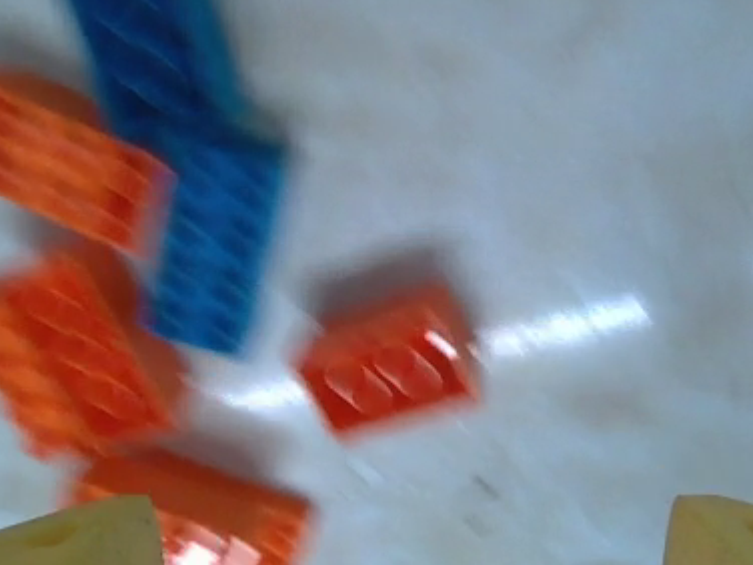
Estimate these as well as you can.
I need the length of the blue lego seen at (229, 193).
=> 6.6 centimeters
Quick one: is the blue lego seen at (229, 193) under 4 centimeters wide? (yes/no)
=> yes
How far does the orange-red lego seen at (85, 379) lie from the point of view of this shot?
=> 24.4 centimeters
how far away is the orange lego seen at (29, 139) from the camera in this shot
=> 21.5 centimeters
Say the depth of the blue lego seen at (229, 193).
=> 21.4 centimeters
